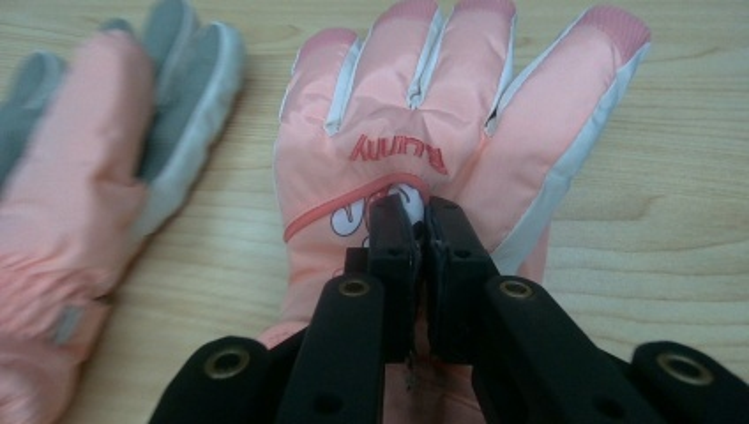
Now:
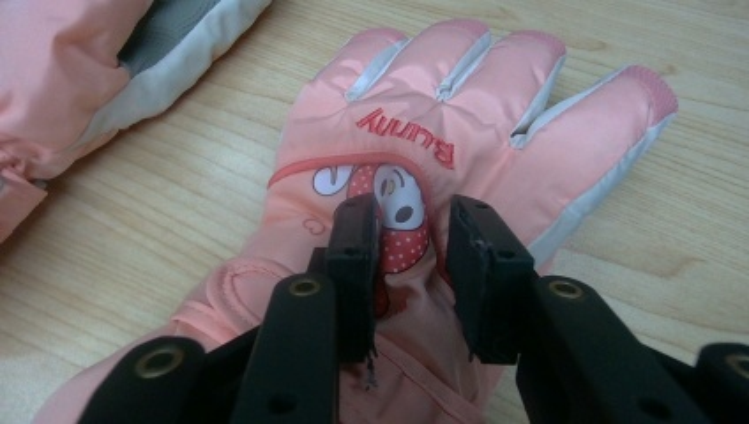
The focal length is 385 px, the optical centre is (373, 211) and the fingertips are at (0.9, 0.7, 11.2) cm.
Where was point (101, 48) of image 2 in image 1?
[121, 173]
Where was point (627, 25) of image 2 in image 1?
[542, 17]
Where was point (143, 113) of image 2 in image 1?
[164, 214]
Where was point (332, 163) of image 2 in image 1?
[344, 202]
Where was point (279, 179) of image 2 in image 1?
[295, 232]
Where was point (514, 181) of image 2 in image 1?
[495, 164]
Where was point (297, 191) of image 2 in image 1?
[319, 240]
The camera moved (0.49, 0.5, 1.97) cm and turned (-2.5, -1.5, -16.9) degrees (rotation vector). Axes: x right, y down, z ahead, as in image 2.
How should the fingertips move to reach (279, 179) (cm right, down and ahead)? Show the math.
Match in image 1: (295, 232)
Lens distortion: small
Without the rotation = (295, 232) rotated by (2.5, 1.5, 16.9) degrees = (305, 193)
Parallax in x = 305 - 279 = 26 px
Pixels from centre = 305 - 373 = -68 px
Depth = (focal length * move right - pixels from centre * move ahead) / parallax = (385 * 0.49 - (-68) * 1.97) / 26 = (188.65 - (-133.96)) / 26 = 322.61 / 26 = 12.4 cm
Right of the camera = (x - centre x) * depth / focal length = (279 - 373) * 12.4 / 385 = -3.0 cm
Down from the camera = (y - centre y) * depth / focal length = (179 - 211) * 12.4 / 385 = -1.0 cm
From the fingertips = (right, down, depth) - fingertips = (-3.0, -1.0, 12.4) - (0.9, 0.7, 11.2) = (-3.9, -1.7, 1.2) cm
Is that point where the fingertips would close? no
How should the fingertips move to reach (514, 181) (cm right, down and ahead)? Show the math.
Match in image 1: (495, 164)
Lens distortion: small
Without the rotation = (495, 164) rotated by (2.5, 1.5, 16.9) degrees = (518, 186)
Parallax in y = 186 - 181 = 5 px, too small to triangulate
Depth ~ 11.3 cm
Right of the camera = (x - centre x) * depth / focal length = (514 - 373) * 11.3 / 385 = 4.1 cm
Down from the camera = (y - centre y) * depth / focal length = (181 - 211) * 11.3 / 385 = -0.9 cm
From the fingertips = (right, down, depth) - fingertips = (4.1, -0.9, 11.3) - (0.9, 0.7, 11.2) = (3.2, -1.6, 0.1) cm
Is that point where the fingertips would close? maybe
